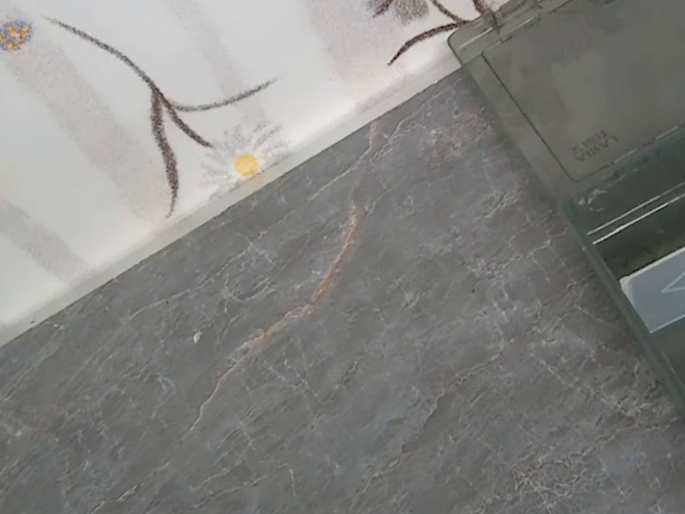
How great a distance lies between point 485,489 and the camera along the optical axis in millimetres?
338

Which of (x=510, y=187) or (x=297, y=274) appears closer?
(x=510, y=187)

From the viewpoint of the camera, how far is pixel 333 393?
1.325ft

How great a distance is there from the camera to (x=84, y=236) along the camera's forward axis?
1.843 feet

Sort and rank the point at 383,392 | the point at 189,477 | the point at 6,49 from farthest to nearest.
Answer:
1. the point at 6,49
2. the point at 189,477
3. the point at 383,392

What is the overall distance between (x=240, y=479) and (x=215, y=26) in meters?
0.282

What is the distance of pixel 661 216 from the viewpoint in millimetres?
361

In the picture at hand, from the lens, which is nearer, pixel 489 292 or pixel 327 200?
pixel 489 292

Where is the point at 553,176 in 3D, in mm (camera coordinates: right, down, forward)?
(116, -41, 371)

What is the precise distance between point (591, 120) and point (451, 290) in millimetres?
131

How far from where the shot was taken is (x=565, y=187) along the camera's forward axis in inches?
14.37

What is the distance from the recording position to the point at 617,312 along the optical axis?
0.353 meters

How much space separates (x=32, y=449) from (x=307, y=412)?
0.213 metres

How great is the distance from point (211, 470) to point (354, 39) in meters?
0.301

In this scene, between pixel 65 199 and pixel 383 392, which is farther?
pixel 65 199

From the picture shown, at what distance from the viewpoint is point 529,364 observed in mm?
360

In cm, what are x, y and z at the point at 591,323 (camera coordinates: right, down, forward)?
(13.1, 3.2, 35.7)

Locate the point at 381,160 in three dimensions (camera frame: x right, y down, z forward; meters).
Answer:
(0.029, -0.064, 0.480)

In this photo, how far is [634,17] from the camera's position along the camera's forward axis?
1.445 ft

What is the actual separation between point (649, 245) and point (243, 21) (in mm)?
302

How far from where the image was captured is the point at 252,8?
1.574ft

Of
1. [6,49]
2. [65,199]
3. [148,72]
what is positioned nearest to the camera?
[6,49]

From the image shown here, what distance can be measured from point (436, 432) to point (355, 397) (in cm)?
5.3
